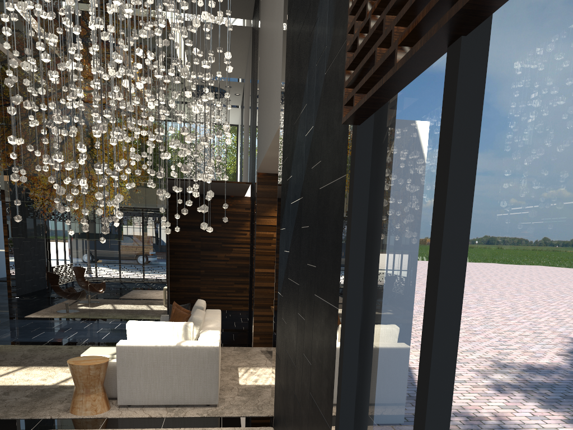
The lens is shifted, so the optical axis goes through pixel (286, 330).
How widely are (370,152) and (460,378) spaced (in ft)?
3.10

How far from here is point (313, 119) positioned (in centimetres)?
275

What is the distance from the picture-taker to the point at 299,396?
311 centimetres

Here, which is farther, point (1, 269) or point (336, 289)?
point (1, 269)

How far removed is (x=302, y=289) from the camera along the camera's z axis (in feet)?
9.97

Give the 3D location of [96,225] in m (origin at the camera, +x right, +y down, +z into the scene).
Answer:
(-3.07, -1.71, 7.79)

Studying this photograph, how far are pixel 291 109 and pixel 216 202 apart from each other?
831 centimetres

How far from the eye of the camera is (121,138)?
2.45 m

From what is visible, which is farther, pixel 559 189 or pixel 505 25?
pixel 505 25

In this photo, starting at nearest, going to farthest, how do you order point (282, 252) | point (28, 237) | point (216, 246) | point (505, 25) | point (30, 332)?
point (505, 25)
point (282, 252)
point (28, 237)
point (30, 332)
point (216, 246)

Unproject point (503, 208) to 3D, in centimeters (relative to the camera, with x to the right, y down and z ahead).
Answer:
(38, -22, 85)

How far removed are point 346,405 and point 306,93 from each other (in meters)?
2.12

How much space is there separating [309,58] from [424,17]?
7.25 feet

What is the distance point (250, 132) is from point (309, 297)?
22.5 feet

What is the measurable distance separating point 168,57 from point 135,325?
190 inches

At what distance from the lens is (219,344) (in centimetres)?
504

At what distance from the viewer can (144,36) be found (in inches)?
94.6

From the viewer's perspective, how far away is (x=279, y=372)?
419cm

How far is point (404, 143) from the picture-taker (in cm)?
133

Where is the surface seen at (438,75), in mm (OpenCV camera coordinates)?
(354, -592, 1120)

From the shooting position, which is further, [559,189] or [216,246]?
[216,246]

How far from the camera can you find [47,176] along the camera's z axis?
7.57 metres

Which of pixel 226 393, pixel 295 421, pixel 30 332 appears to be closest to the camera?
pixel 295 421
